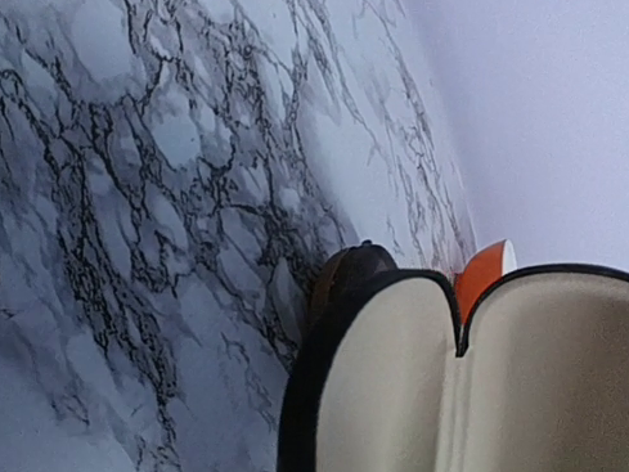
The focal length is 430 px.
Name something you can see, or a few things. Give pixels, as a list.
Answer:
- bowl [486, 275]

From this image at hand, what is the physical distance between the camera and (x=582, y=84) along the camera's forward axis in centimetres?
39.3

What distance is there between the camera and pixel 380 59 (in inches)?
12.59

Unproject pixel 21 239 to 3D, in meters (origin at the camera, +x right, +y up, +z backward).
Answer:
(-0.079, 0.000, -0.098)

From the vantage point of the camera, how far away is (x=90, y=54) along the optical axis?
120 millimetres

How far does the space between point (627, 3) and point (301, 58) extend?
14.41 inches

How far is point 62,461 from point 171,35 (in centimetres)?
15.2

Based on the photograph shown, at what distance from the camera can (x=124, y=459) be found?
115 millimetres

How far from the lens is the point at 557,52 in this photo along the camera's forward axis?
386mm

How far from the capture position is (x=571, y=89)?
40.2cm

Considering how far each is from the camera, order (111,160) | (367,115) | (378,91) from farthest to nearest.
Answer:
(378,91) > (367,115) > (111,160)

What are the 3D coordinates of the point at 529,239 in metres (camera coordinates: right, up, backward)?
(0.285, -0.001, -0.530)

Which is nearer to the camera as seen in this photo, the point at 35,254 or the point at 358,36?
the point at 35,254

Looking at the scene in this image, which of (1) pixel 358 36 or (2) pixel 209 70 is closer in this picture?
(2) pixel 209 70

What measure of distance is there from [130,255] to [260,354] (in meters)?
0.07

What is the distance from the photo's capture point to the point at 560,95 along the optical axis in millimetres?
412

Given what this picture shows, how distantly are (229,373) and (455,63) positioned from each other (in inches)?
16.50

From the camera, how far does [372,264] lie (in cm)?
19.6
